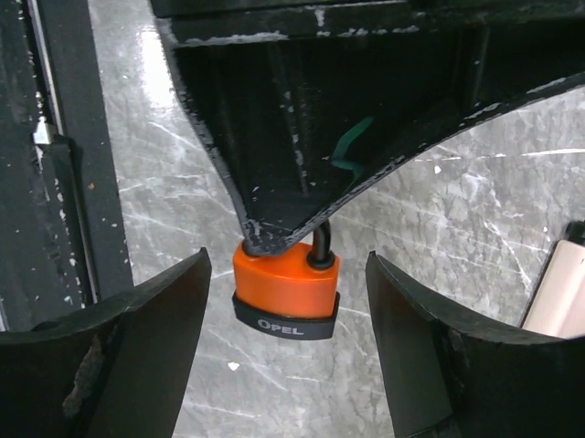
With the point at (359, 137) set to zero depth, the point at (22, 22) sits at 14.9 cm.
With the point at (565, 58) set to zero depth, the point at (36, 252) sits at 21.0 cm.
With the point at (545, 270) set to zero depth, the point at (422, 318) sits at -25.1 cm.
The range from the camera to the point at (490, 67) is 6.8 cm.
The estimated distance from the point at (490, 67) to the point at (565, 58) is 1.2 cm.
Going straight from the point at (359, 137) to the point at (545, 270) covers 32.8 cm.
